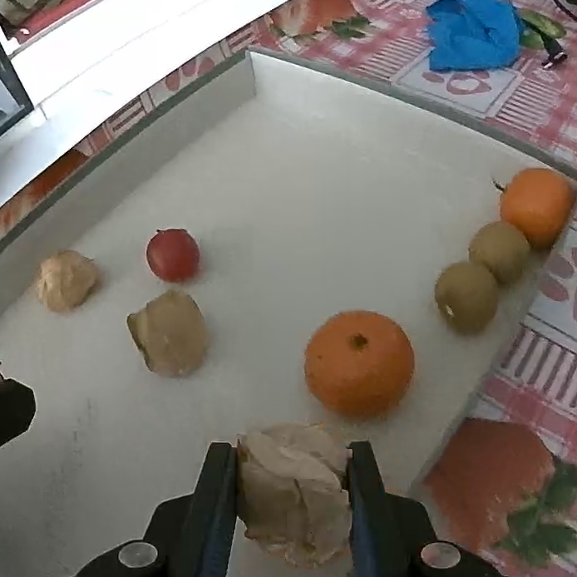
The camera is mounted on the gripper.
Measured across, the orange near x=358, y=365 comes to 0.037 m.
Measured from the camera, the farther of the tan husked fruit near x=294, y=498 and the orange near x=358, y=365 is the orange.
